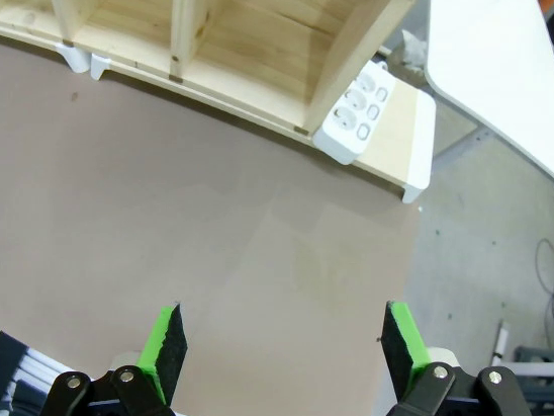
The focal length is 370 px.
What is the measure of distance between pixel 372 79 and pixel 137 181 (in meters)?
0.381

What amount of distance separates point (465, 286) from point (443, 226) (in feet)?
1.080

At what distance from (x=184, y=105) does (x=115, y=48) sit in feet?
0.458

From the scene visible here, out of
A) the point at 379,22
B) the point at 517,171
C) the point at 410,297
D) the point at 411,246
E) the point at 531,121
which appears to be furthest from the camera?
the point at 517,171

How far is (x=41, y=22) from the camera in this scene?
43.5cm

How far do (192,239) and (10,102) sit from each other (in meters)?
0.378

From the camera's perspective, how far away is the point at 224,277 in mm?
478

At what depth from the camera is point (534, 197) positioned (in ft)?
6.588

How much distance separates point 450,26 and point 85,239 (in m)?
0.962

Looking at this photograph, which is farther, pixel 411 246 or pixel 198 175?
pixel 411 246

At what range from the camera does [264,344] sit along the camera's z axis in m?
0.466

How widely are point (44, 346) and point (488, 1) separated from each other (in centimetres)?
148.2

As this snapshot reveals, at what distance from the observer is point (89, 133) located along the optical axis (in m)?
0.482

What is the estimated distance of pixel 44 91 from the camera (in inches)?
18.86

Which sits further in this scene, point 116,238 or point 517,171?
point 517,171

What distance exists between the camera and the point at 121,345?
416 millimetres

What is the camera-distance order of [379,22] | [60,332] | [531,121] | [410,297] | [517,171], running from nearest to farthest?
1. [379,22]
2. [60,332]
3. [531,121]
4. [410,297]
5. [517,171]

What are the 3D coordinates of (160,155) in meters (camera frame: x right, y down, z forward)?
(-0.167, -0.075, 0.502)

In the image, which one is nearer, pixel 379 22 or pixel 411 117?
pixel 379 22

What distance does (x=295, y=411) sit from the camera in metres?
0.449

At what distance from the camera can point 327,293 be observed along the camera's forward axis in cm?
51.0

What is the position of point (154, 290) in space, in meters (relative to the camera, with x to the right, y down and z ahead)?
(-0.159, 0.107, 0.448)

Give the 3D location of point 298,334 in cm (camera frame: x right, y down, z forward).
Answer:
(3.0, 17.4, 48.3)
